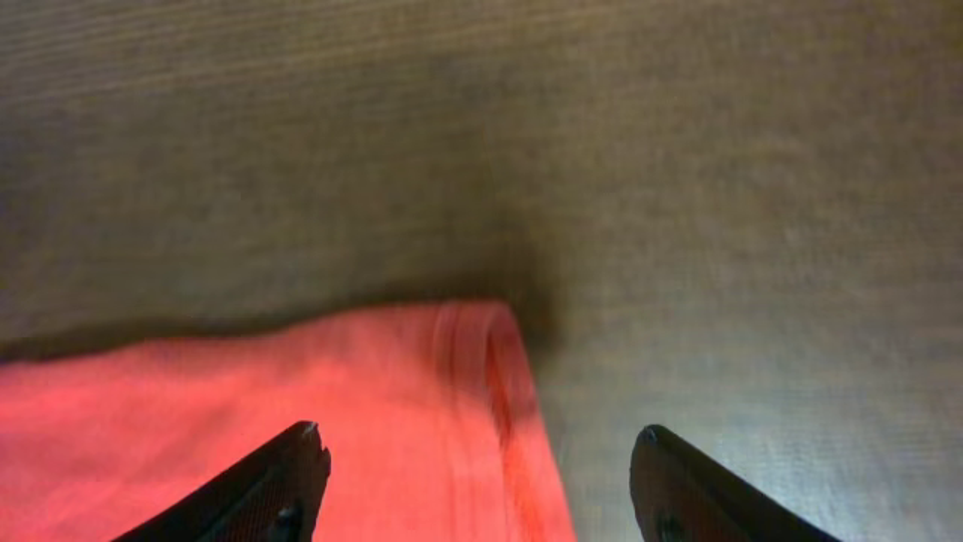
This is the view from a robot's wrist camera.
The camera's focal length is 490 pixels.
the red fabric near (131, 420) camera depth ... 142 mm.
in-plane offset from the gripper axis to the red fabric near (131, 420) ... Left: 101 mm; down: 28 mm.
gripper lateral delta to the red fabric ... Left: 101 mm.
